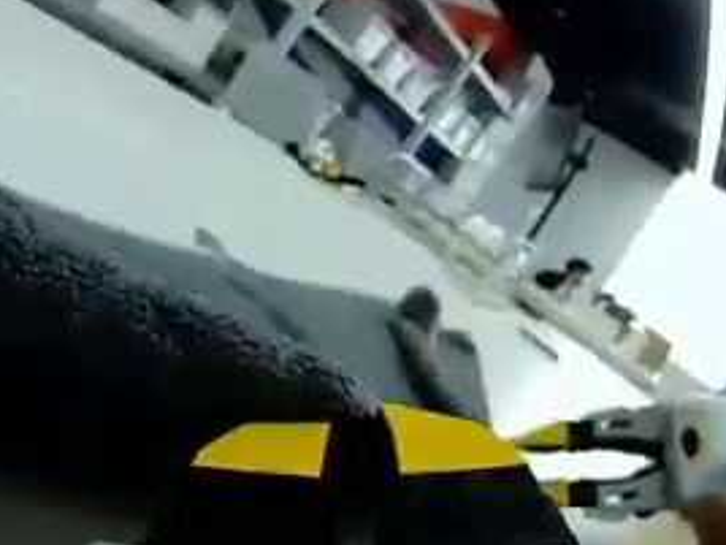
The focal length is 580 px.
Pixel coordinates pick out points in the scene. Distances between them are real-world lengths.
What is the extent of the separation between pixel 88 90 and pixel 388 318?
1.500ft

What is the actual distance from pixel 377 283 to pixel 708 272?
565.1 cm

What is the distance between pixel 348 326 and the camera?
0.524 meters

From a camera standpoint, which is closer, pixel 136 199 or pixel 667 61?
pixel 136 199

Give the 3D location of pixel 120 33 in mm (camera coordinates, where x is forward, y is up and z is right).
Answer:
(2148, 983, -1049)

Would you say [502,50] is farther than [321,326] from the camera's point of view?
Yes

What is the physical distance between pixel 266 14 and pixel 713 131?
349.0 centimetres

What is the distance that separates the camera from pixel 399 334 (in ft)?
1.933

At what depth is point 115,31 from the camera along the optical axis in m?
2.124

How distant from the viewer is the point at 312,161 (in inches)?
55.95

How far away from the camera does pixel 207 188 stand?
2.094 ft

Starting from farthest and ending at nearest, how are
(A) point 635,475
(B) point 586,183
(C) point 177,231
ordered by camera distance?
(B) point 586,183 > (C) point 177,231 > (A) point 635,475

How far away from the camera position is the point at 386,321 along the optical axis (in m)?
0.622

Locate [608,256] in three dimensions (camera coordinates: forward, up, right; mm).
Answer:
(5750, 92, 2602)

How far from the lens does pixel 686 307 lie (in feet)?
17.213

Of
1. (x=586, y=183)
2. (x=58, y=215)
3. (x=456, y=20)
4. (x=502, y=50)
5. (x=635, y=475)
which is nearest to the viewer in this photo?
(x=58, y=215)

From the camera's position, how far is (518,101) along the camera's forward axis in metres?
5.079

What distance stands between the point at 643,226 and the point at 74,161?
6145mm

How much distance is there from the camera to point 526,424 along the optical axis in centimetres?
60.8

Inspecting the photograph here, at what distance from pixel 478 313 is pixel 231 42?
7.767 ft

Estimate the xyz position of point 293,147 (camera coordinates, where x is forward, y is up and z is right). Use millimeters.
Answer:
(1505, 331, -186)

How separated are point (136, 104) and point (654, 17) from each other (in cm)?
399.3

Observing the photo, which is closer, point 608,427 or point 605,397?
point 608,427
